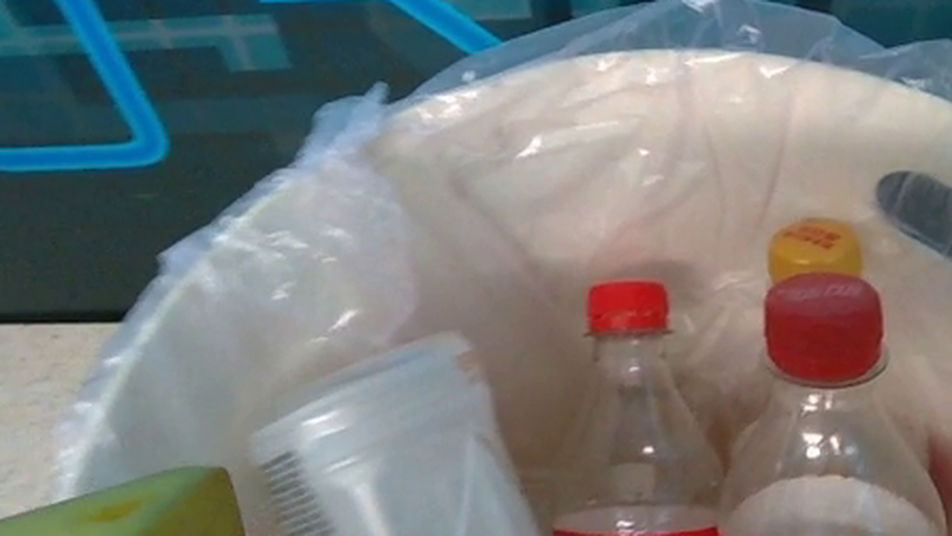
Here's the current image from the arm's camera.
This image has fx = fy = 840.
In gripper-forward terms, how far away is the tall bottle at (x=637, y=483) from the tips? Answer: about 14.2 centimeters
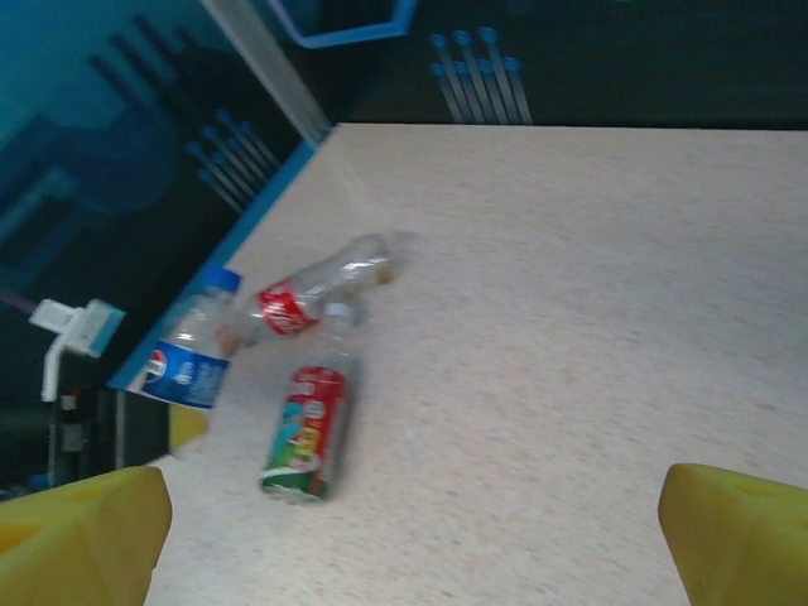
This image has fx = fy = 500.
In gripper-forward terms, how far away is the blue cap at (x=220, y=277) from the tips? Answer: about 30.6 centimeters
